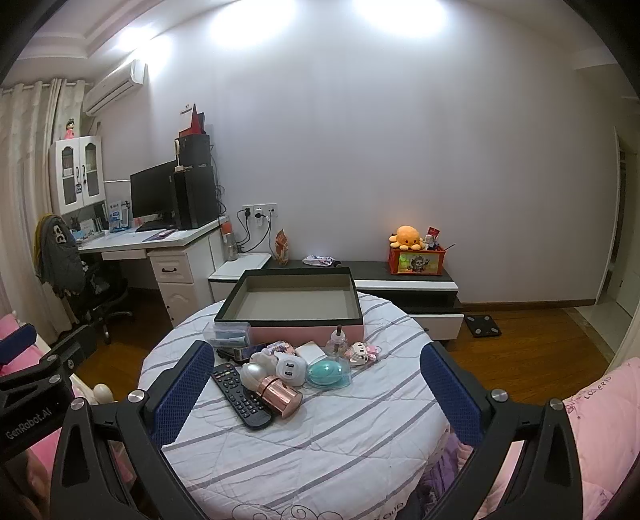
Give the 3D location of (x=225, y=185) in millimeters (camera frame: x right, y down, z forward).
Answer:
(-611, -608, 1532)

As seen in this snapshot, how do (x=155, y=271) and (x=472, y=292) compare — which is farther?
(x=472, y=292)

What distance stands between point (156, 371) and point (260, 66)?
1743 mm

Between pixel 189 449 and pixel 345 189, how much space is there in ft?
4.874

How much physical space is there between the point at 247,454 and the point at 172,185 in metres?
1.450

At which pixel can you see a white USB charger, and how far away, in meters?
[290, 370], 0.339 meters

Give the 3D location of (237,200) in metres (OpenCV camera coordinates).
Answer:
(-0.528, -0.501, 1.573)

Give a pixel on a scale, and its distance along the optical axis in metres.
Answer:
[482, 324], 1.473 metres

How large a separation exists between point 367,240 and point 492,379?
1181 mm

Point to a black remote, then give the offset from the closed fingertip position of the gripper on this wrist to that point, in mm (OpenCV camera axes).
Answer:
(240, 394), offset (-114, 146, 201)

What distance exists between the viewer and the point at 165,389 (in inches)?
2.62

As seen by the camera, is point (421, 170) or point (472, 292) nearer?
point (421, 170)

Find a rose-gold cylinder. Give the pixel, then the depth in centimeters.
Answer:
(280, 394), 31.0 centimeters

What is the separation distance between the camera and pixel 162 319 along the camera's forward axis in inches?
67.14

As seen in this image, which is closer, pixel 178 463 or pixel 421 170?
pixel 178 463

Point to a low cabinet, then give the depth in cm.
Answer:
(404, 282), 132.3 cm

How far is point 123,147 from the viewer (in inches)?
57.79

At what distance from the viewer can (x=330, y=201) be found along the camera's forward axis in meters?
1.507

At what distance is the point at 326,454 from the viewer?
0.813ft

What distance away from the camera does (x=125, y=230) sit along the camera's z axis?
1689 millimetres

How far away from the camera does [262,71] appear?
3.868 feet

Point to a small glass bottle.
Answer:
[338, 344]

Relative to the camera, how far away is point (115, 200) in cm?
170.0
